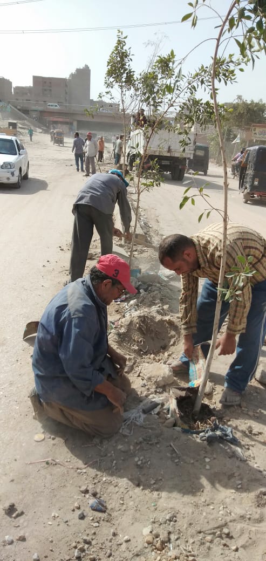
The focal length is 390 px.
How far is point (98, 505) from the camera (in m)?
2.283
